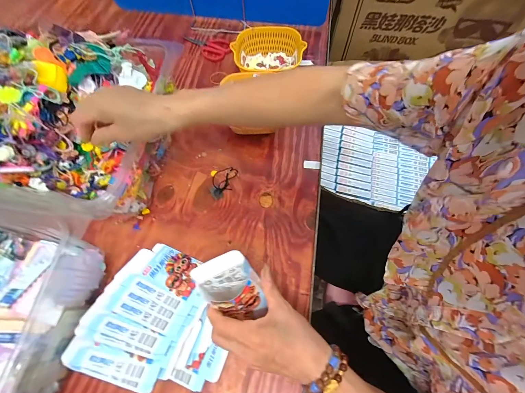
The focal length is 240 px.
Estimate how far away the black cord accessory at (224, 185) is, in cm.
45.0
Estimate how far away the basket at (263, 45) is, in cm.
54.7
